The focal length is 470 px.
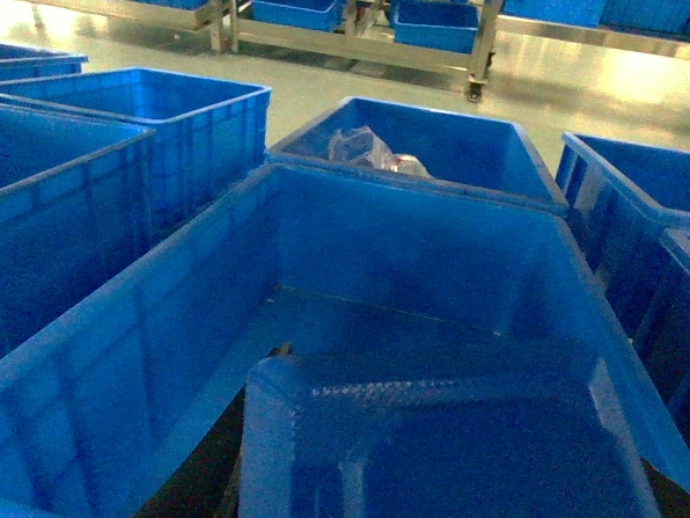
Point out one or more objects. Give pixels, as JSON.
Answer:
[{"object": "clear bag", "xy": [366, 151]}]

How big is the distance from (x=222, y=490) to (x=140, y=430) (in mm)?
297

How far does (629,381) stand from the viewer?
0.849ft

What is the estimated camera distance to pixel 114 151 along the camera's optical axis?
20.12 inches

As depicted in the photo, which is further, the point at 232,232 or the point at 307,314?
the point at 307,314

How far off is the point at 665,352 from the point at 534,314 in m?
0.128

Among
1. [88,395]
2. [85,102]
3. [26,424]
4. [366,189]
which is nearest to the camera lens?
[26,424]

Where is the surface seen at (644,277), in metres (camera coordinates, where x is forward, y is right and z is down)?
(0.499, 0.326, 0.020)

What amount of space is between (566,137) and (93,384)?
2.848 feet

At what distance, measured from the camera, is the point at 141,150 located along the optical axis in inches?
22.31

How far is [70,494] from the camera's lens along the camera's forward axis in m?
0.257

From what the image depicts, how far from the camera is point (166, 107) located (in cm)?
101.4

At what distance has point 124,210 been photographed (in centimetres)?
55.2

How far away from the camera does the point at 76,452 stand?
10.16 inches

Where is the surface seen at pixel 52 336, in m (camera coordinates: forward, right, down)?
(0.235, -0.146, 0.039)

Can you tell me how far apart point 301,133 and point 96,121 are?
259 mm

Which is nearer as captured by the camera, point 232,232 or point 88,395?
point 88,395

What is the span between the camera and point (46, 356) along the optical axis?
0.227m
